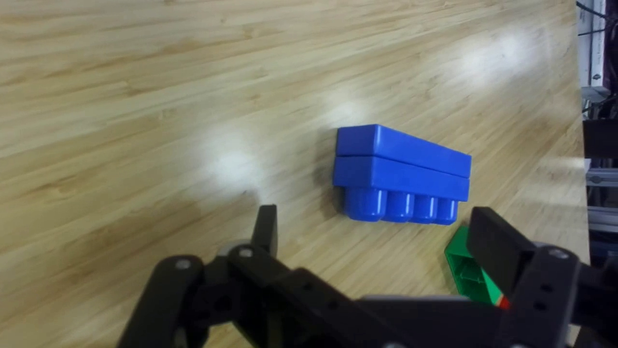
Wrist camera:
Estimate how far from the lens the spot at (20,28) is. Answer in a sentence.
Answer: It's roughly 127mm from the lens.
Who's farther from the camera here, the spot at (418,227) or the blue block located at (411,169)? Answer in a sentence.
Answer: The spot at (418,227) is further.
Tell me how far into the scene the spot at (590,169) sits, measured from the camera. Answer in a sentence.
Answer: I'd say 1017mm.
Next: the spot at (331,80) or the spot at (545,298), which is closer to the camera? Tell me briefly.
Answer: the spot at (545,298)
